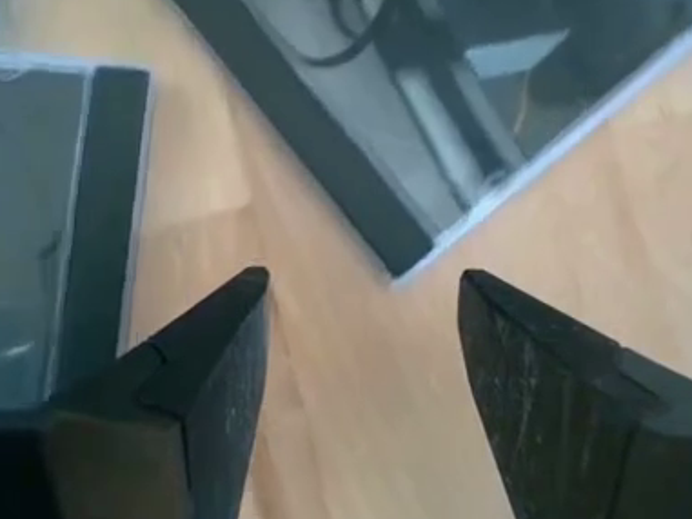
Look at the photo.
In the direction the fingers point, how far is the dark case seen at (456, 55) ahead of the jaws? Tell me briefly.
Around 62 mm to go.

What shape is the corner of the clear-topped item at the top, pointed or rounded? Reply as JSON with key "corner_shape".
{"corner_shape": "pointed"}

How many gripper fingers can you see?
Two fingers

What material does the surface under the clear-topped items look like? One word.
Wood

